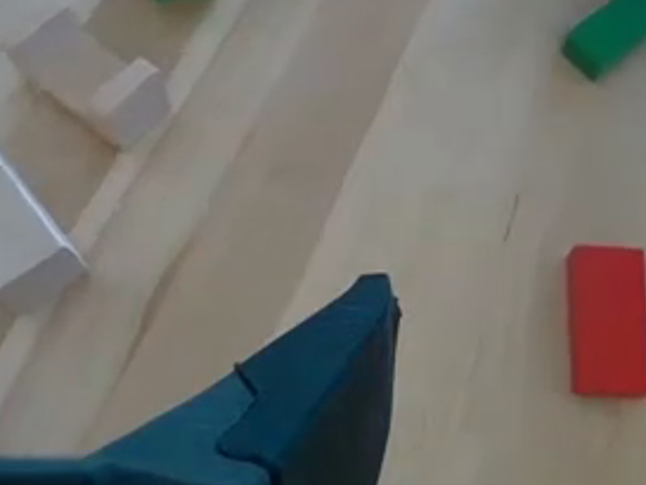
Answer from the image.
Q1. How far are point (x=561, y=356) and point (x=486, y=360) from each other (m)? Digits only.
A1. 0.032

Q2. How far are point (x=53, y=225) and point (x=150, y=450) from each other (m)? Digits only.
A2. 0.263

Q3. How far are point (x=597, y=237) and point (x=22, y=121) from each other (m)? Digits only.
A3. 0.257

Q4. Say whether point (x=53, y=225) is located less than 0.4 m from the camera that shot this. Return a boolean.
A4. True

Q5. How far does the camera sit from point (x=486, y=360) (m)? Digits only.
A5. 0.311

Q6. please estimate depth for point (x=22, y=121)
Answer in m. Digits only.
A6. 0.358

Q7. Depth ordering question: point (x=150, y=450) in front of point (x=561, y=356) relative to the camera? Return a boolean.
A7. True

